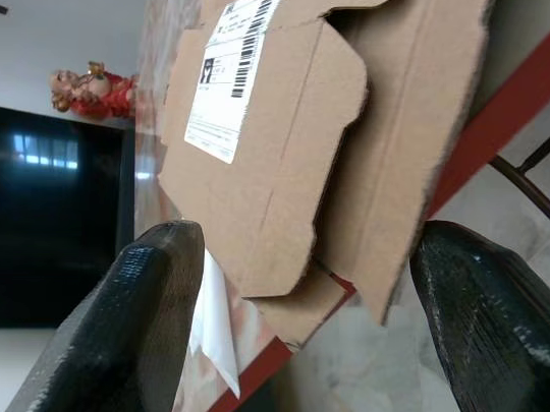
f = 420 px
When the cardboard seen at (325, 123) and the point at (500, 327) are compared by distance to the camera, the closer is the point at (500, 327).
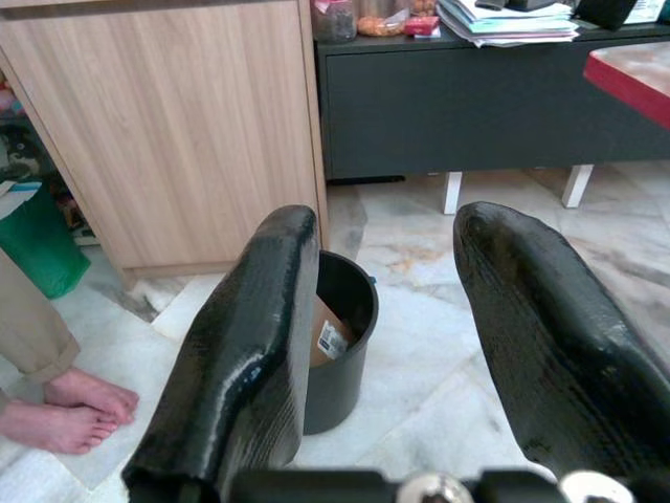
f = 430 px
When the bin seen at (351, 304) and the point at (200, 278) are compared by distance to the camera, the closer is the bin seen at (351, 304).
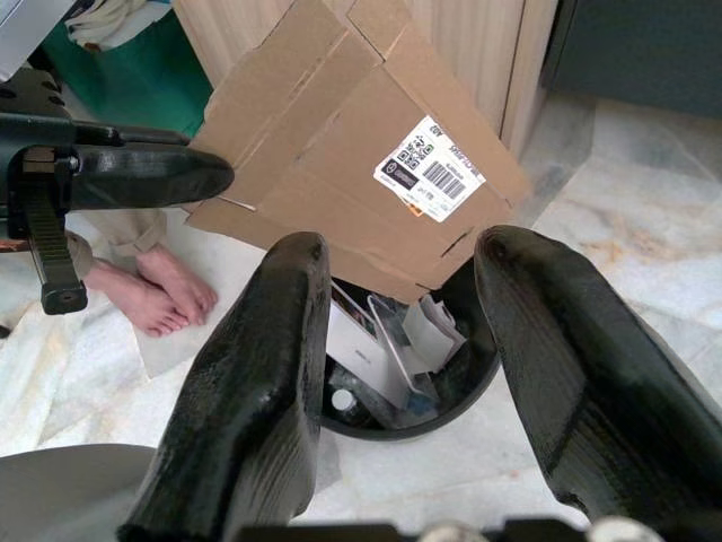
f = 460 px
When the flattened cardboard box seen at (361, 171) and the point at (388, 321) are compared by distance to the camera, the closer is the flattened cardboard box seen at (361, 171).
